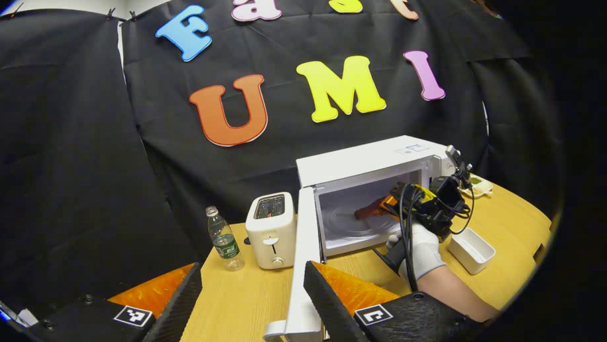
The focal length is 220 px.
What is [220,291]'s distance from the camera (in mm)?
408

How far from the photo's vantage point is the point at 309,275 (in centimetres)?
13.5

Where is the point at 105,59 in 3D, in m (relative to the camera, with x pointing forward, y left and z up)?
(0.437, 0.743, 0.529)

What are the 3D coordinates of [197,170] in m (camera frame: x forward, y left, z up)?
(0.743, 0.405, 0.003)

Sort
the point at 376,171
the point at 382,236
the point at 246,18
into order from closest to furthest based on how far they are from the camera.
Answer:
the point at 376,171
the point at 382,236
the point at 246,18

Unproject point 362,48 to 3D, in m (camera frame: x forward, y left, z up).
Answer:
(0.783, -0.300, 0.614)

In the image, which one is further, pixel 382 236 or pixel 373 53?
pixel 373 53

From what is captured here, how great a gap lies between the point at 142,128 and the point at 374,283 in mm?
960

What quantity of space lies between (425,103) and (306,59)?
0.604m

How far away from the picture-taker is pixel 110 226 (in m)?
0.469

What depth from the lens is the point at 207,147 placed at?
745 millimetres

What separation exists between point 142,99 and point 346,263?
3.167 feet

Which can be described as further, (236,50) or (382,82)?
(382,82)

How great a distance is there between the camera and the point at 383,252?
470 mm

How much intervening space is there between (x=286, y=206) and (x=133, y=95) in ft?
2.580

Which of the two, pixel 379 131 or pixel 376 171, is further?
pixel 379 131

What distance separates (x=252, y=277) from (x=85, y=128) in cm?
76.3

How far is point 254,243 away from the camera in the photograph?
0.457 m

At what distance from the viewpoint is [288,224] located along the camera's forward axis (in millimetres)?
458

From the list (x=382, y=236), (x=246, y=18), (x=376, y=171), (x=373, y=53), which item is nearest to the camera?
(x=376, y=171)

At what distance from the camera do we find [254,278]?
456mm

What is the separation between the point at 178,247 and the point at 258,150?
22.59 inches

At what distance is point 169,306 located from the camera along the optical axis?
0.068 m
